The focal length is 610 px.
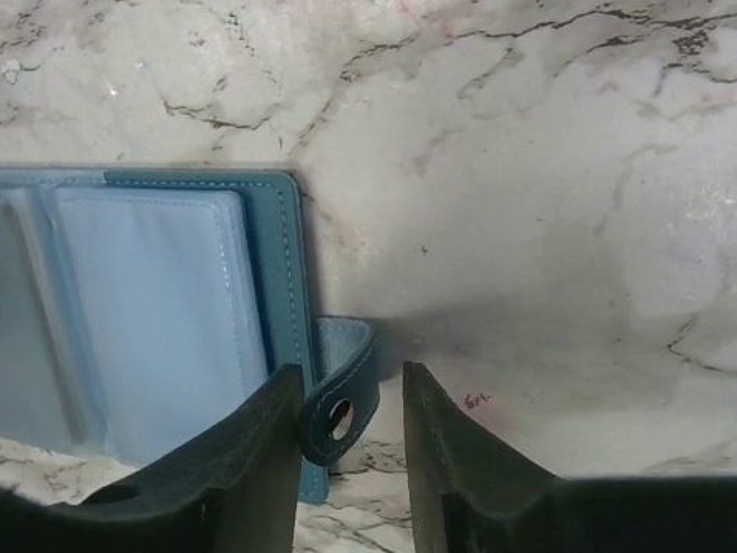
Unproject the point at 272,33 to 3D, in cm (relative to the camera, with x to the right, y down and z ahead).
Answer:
(-2.2, -5.6, 14.2)

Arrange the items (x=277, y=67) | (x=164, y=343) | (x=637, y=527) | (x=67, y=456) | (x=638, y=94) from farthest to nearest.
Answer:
(x=67, y=456)
(x=164, y=343)
(x=277, y=67)
(x=638, y=94)
(x=637, y=527)

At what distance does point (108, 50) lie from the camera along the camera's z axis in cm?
15.7

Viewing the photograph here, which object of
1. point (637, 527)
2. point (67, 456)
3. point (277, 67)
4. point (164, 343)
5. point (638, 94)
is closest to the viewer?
point (637, 527)

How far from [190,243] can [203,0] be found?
5.9 centimetres

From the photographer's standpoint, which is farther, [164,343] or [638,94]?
[164,343]

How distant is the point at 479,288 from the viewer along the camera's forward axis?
0.15 meters

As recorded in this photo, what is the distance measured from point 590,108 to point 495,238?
0.116ft

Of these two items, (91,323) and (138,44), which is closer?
(138,44)

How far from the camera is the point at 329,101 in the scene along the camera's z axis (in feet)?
0.47

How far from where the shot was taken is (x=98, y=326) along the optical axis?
18.4 cm

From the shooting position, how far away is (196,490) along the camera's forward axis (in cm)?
7.5

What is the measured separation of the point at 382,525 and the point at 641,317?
0.347ft

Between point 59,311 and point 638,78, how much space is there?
0.17 meters

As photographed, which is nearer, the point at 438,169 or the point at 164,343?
the point at 438,169

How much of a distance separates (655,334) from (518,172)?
5.0cm

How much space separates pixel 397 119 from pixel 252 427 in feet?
0.26

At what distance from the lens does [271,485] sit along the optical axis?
0.09 metres

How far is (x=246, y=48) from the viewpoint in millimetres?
146

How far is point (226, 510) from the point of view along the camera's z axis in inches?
2.66

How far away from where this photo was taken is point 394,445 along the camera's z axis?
0.581ft

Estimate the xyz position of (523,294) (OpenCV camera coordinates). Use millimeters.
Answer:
(38, 4, 147)

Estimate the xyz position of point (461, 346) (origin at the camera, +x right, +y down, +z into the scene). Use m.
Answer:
(0.024, 0.018, 0.158)
